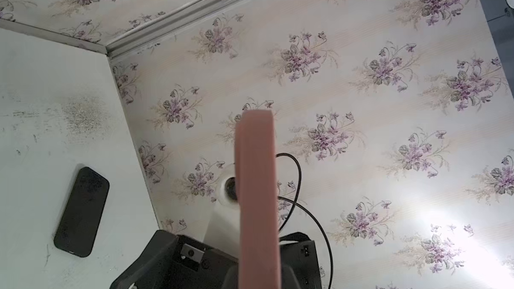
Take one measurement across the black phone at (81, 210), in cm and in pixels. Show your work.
Physical size ≈ 6.7 cm
Edges: (66, 205), (100, 218)
Apparent size = √((100 − 66)² + (218 − 205)²) = 36 px
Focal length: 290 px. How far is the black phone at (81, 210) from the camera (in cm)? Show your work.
Depth = focal length × physical size ÷ apparent size = 290 × 6.7 ÷ 36 = 54.0 cm
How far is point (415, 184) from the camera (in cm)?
74.3
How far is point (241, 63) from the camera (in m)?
0.80
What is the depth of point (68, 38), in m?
0.69
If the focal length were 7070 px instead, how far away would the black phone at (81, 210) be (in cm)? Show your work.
Depth = focal length × physical size ÷ apparent size = 7070 × 6.7 ÷ 36 = 1315.8 cm
